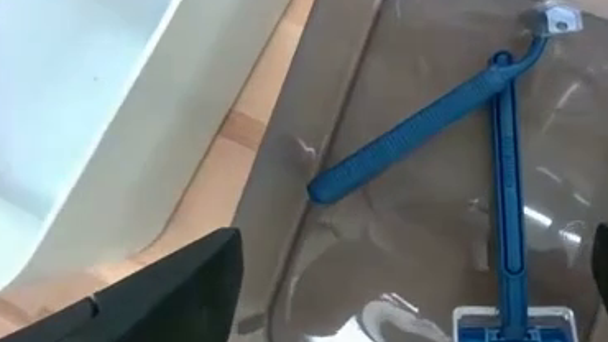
**How far away from the viewer does the surface at column 178, row 74 sit?
(A) 172 millimetres (B) 342 millimetres (C) 86 millimetres**
A

**Determine whether the surface at column 321, row 25 is positioned at a distance of less than 100 millimetres from the camera.
(A) No (B) Yes**
A

**Which of these is closer to the viewer: the surface at column 13, row 298 or the surface at column 467, row 153?
(A) the surface at column 13, row 298 (B) the surface at column 467, row 153**
B

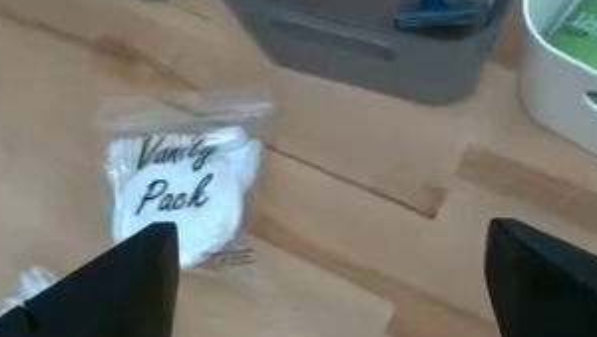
**How far away from the viewer does the surface at column 357, row 292 sit?
(A) 616 millimetres (B) 310 millimetres**
B

**Determine whether the surface at column 283, row 276 is positioned at a distance of less than 700 millimetres from the camera.
(A) No (B) Yes**
B

**Which of these is closer to the viewer: the surface at column 158, row 0 or the surface at column 205, row 224?
(A) the surface at column 158, row 0 (B) the surface at column 205, row 224**
B

